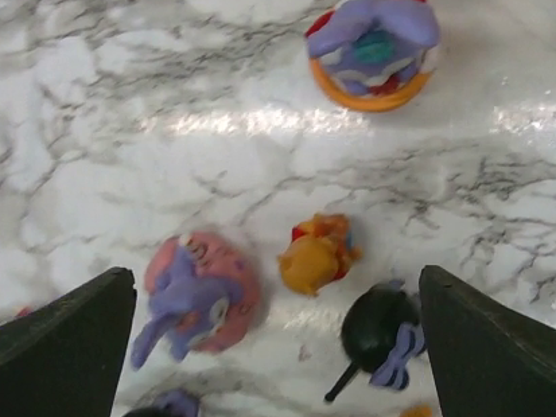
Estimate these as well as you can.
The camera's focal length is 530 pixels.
### Camera-to-point (30, 11) range?
A: 664 mm
B: 317 mm
B: 317 mm

### Can you tell if point (300, 373) is more than 100 mm away from the camera?
A: Yes
B: No
A: Yes

### Check which of point (45, 162) and point (505, 188) is farther from the camera.
A: point (505, 188)
B: point (45, 162)
B: point (45, 162)

### Where along the depth axis is point (226, 237), counting from the camera?
A: 538 mm
B: 284 mm
B: 284 mm

### How far is point (194, 90) from point (80, 137)?
A: 78 mm
B: 53 mm
A: 78 mm

### Using depth, how far is point (300, 373) from point (30, 11)?
A: 522 mm
B: 261 mm
B: 261 mm

### what is distance of point (80, 137) to the camera
A: 311 mm
B: 476 mm
A: 311 mm

### Tell me the distance between the camera and point (194, 90).
A: 285 mm
B: 133 mm
A: 285 mm

